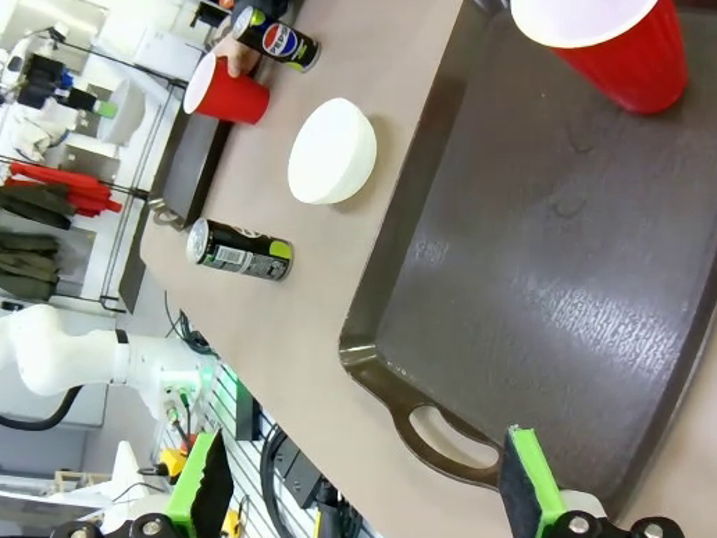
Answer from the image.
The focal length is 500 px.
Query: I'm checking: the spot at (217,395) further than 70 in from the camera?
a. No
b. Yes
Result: a
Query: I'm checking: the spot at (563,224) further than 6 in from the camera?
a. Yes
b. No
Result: a
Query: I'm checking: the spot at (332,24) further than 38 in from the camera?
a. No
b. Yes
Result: a
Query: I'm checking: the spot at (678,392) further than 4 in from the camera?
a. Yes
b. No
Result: a
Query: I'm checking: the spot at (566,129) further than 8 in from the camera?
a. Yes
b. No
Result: a
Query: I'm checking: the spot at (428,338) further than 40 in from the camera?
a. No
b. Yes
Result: a
